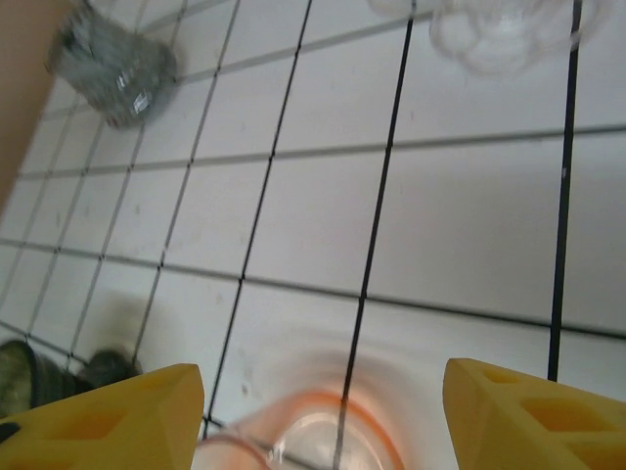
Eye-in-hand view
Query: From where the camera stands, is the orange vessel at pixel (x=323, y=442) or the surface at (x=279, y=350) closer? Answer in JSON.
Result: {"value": "orange vessel at pixel (x=323, y=442)"}
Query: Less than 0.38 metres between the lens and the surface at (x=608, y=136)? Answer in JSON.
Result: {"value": true}
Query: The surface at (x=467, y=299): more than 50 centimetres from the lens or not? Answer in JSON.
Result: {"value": false}
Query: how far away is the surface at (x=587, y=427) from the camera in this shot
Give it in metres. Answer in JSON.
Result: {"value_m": 0.06}
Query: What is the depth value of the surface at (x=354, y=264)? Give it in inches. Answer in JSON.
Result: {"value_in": 10}
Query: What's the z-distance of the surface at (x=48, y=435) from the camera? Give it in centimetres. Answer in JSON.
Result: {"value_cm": 6}
